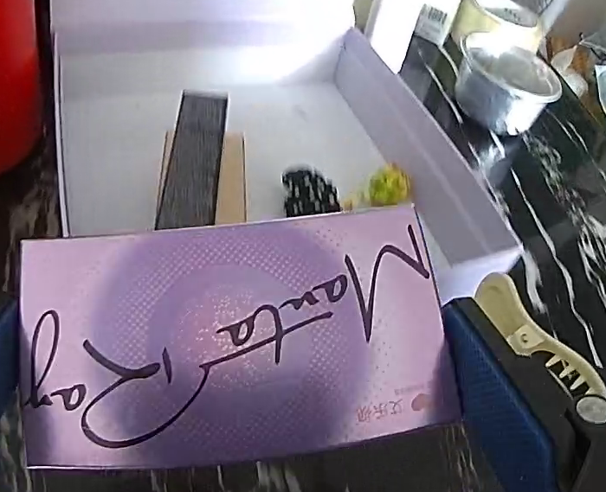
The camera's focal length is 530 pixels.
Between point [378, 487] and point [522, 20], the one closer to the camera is point [378, 487].
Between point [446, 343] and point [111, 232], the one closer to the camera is point [446, 343].
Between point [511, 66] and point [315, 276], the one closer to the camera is point [315, 276].
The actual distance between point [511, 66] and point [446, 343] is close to 41.9 cm.
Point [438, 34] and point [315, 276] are 47.6 cm apart.
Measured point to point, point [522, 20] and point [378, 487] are 50.8 cm apart.
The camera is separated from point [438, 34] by 50.8 cm.
